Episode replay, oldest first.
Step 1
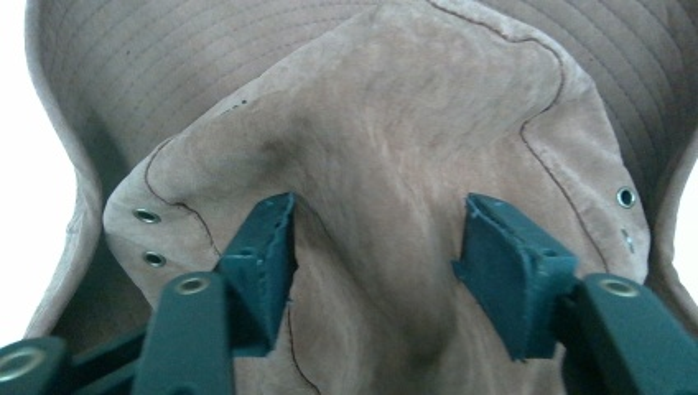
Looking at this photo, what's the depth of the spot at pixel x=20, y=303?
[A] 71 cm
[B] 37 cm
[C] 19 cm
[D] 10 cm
[C] 19 cm
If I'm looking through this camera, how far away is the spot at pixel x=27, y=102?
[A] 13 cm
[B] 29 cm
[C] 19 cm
[C] 19 cm
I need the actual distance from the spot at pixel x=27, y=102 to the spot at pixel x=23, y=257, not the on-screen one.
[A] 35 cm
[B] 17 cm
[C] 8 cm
[C] 8 cm
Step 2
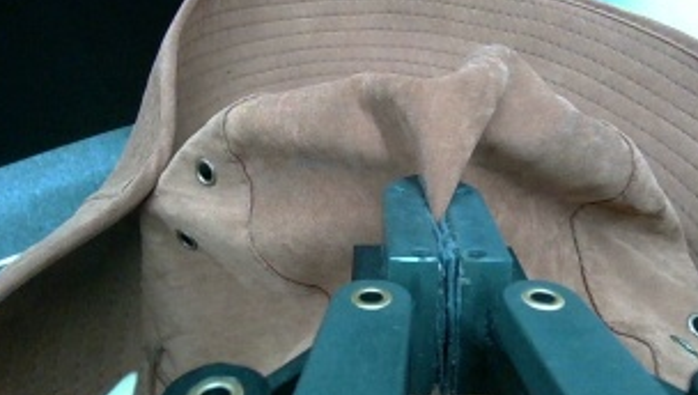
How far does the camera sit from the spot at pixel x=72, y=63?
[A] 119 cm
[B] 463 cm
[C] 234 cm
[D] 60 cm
[A] 119 cm
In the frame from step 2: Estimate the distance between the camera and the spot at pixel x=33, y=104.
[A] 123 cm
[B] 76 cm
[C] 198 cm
[A] 123 cm
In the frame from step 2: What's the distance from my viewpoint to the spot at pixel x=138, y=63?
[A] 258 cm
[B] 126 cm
[B] 126 cm
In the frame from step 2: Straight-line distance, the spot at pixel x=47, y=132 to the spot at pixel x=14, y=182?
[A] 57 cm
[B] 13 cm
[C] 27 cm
[C] 27 cm
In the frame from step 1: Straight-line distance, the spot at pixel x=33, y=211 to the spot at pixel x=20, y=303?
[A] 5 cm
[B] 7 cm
[A] 5 cm
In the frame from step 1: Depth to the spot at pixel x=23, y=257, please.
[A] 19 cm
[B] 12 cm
[A] 19 cm
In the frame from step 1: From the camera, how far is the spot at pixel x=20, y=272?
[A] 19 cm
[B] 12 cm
[A] 19 cm
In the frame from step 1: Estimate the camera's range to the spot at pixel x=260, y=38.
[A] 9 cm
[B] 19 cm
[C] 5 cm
[B] 19 cm
